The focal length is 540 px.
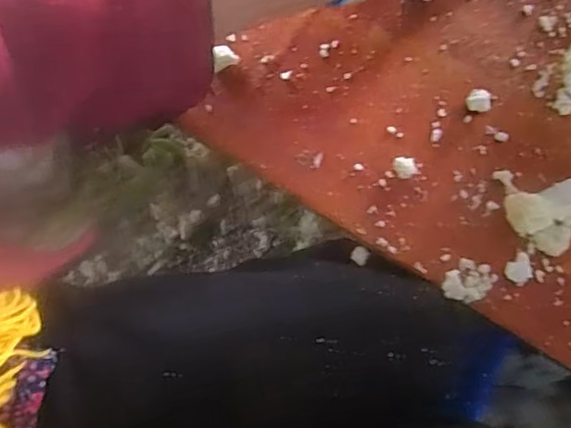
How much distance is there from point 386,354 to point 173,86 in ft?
0.656

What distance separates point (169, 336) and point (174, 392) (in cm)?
3.3

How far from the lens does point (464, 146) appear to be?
0.361 metres

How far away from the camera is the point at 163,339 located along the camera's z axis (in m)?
0.316

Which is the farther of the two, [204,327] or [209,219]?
[209,219]

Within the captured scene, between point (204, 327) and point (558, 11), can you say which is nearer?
point (204, 327)

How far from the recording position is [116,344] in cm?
31.2

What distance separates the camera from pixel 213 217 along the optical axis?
71.8 cm

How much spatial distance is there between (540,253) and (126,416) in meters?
0.273

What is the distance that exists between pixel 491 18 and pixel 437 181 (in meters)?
0.132

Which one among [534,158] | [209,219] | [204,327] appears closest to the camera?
[204,327]

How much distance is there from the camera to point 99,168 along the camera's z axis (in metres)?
0.723

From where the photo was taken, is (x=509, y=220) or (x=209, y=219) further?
(x=209, y=219)

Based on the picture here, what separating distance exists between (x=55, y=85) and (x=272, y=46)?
0.496 feet

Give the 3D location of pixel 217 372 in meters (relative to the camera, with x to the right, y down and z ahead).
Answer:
(-0.040, 0.094, 0.320)

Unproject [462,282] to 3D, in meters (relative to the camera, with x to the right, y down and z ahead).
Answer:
(0.111, 0.043, 0.336)

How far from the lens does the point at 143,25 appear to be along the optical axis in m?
0.293

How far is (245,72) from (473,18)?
169 mm

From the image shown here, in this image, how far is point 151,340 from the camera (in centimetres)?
31.5

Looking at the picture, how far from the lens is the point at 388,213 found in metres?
0.350

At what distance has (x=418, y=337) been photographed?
12.15 inches

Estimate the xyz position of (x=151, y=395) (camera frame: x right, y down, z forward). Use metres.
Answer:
(-0.078, 0.105, 0.316)

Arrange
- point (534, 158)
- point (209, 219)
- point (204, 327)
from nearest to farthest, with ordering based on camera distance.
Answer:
1. point (204, 327)
2. point (534, 158)
3. point (209, 219)
